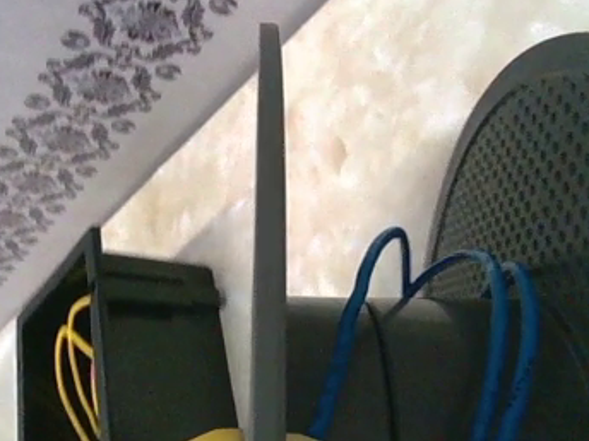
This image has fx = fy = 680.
### Quick one: depth of the spot at (100,132) (inches)?
The range from the camera to the spot at (100,132) is 16.8 inches.

### Let me know the depth of the spot at (334,120). Use inches.
The spot at (334,120) lies at roughly 12.9 inches from the camera.

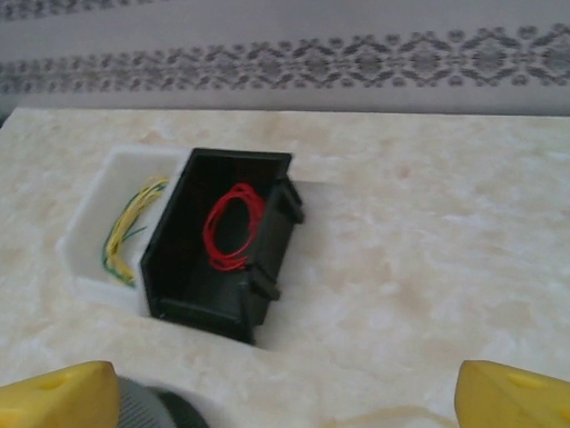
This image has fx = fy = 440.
### Quick one: depth of the spot at (473,300) (inches)?
The range from the camera to the spot at (473,300) is 15.0 inches.

### Let me know the depth of the spot at (3,399). Use inches.
The spot at (3,399) lies at roughly 2.8 inches from the camera.

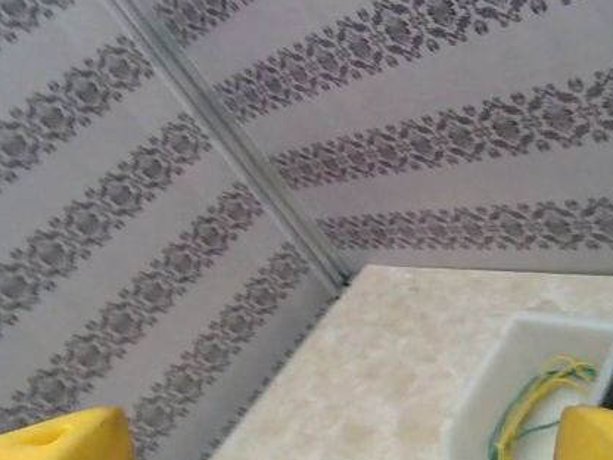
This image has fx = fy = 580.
### Quick one: depth of the spot at (61,196) (inches)?
The range from the camera to the spot at (61,196) is 31.0 inches.

### Let me know the depth of the spot at (535,291). Use inches.
The spot at (535,291) lies at roughly 26.3 inches from the camera.

